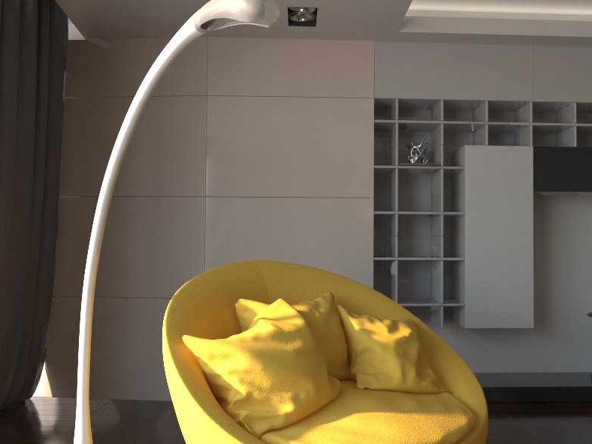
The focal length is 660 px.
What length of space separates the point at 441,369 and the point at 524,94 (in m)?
2.34

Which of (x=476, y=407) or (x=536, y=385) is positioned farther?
(x=536, y=385)

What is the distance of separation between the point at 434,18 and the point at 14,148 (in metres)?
2.72

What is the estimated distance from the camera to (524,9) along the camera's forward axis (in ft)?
14.5

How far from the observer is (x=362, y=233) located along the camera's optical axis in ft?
15.0

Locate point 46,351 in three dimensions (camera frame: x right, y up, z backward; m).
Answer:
(-1.73, -0.90, -4.73)

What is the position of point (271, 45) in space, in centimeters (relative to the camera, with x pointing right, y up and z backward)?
(-17, 122, -459)

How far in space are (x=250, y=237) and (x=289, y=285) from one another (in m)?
1.31

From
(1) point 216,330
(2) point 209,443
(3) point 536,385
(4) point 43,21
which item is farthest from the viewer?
(3) point 536,385

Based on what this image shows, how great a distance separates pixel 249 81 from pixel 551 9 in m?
2.13

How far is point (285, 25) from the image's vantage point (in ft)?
14.1

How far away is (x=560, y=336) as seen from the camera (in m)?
4.92

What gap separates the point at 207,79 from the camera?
15.1 ft

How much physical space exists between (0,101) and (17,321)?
1267 millimetres

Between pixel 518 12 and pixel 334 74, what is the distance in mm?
1343

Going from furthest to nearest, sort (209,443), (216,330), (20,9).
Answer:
(20,9), (216,330), (209,443)

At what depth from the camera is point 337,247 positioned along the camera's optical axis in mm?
4557

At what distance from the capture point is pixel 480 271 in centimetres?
455

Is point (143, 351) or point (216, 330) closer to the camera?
point (216, 330)

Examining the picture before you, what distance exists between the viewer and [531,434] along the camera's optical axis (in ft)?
12.2

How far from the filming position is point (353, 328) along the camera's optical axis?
3047 millimetres

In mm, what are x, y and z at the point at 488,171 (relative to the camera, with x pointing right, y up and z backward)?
(1355, 354, -4567)
